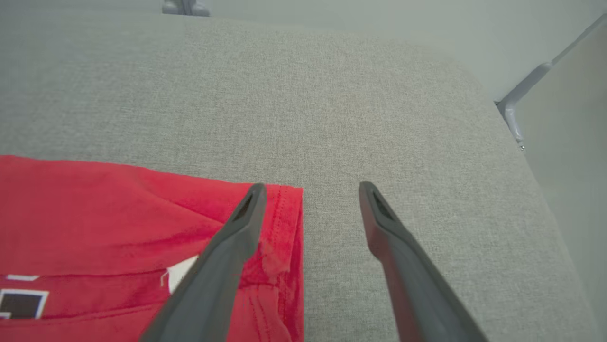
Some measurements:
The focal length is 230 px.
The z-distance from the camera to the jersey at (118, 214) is 15.1 cm.
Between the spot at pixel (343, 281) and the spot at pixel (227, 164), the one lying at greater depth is the spot at pixel (227, 164).
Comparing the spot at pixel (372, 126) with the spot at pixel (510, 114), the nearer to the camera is the spot at pixel (372, 126).
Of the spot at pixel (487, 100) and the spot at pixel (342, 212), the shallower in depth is the spot at pixel (342, 212).
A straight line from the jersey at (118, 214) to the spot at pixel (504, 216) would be 31.4 cm long.
